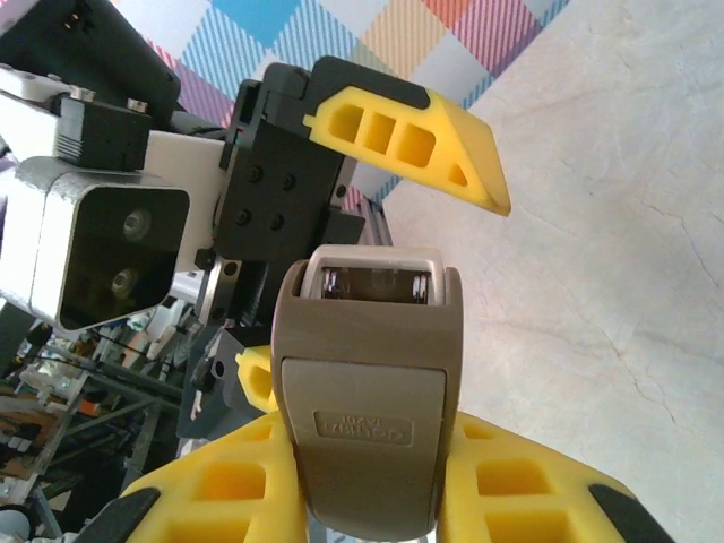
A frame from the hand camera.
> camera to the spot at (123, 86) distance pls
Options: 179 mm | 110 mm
179 mm
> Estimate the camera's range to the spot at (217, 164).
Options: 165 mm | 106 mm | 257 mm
165 mm
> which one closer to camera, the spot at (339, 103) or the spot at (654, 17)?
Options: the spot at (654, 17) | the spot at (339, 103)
the spot at (339, 103)
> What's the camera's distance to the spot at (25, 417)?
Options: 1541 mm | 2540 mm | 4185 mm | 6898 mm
2540 mm
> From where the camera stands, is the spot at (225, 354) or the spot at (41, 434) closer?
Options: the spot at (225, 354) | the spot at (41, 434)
the spot at (225, 354)
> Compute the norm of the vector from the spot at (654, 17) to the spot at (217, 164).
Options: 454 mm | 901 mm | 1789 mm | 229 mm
454 mm
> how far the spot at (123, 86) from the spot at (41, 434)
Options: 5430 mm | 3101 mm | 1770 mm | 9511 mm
3101 mm
